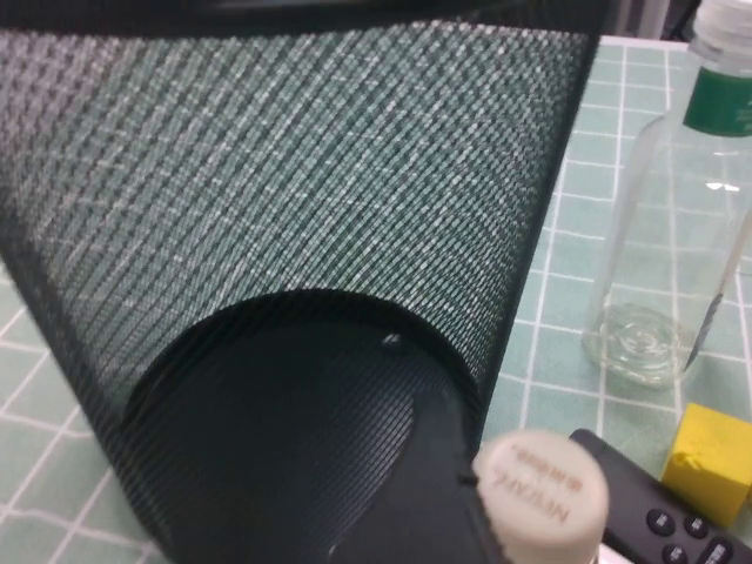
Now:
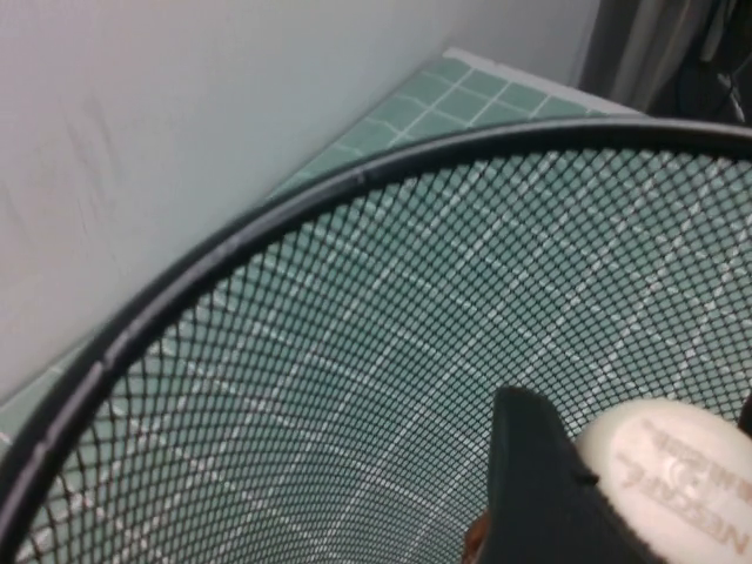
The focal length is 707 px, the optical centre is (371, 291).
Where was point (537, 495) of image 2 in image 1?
on the gripper
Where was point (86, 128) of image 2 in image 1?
out of view
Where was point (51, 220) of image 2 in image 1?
out of view
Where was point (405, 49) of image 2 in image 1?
out of view
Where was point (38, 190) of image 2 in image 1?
out of view
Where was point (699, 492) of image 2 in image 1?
moved
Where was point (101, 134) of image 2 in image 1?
out of view
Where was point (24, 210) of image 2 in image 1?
out of view
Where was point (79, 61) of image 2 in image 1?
out of view
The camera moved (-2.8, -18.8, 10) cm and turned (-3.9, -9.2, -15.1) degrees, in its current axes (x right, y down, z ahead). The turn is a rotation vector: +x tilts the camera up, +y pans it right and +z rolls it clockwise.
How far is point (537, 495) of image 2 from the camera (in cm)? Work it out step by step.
Same point in image 1: it moves with the camera, so can't triangulate
Depth ≈ 7.5 cm
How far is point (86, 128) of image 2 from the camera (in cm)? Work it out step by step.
Same point in image 1: out of view, so can't triangulate
Depth ≈ 35.2 cm
